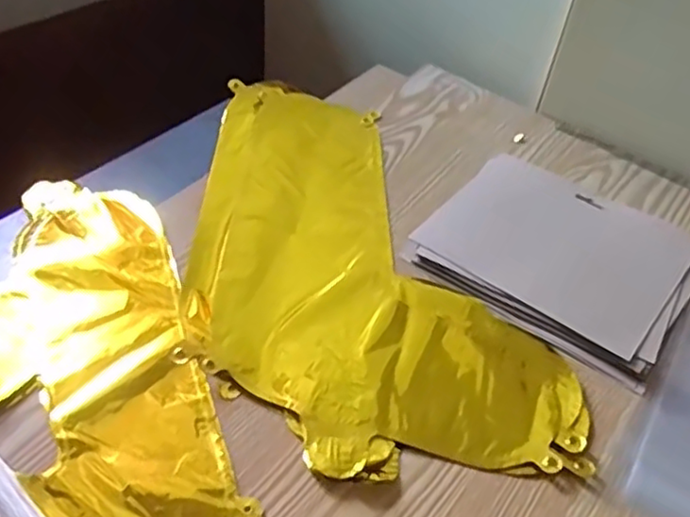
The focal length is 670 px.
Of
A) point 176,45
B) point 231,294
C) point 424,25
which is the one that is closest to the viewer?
point 231,294

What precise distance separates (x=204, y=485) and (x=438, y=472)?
149 mm

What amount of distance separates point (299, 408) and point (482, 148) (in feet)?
1.226

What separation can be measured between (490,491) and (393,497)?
0.062 metres

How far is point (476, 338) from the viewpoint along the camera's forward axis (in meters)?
0.515

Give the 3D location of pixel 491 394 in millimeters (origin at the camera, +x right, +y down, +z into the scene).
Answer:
(103, 96, 478)

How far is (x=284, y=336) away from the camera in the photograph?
1.620 ft

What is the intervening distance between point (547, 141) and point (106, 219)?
45.9cm

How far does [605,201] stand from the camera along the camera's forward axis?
0.632 metres

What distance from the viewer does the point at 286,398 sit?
0.456 meters

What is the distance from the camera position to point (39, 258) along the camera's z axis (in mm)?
539

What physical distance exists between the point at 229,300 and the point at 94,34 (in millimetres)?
682

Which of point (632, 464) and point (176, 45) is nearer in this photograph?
point (632, 464)

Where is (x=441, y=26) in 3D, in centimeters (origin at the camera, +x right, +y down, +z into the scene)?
(15.2, -36.8, 107.0)

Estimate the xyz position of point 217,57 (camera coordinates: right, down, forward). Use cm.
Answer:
(-24.6, -38.9, 127.2)

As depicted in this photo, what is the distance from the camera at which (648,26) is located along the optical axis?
2.196 ft

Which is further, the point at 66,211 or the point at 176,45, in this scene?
the point at 176,45

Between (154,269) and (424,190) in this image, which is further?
(424,190)

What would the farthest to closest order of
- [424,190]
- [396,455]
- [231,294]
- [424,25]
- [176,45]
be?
1. [176,45]
2. [424,25]
3. [424,190]
4. [231,294]
5. [396,455]

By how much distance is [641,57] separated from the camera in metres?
0.683

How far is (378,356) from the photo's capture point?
48.9cm

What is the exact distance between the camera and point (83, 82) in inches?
40.23

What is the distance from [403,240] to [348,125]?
0.176 metres
